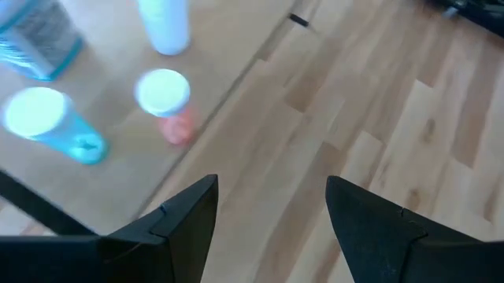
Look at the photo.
A hand sweeping in sideways from the left side of the frame would come level with which one first, the blue bottle seen at column 49, row 126 or the pink bottle seen at column 167, row 107?
the blue bottle
Which would be the incorrect pick if the instruction was 'take the one on the right in this view', the pink bottle seen at column 167, row 107 or the blue bottle seen at column 49, row 126?
the blue bottle
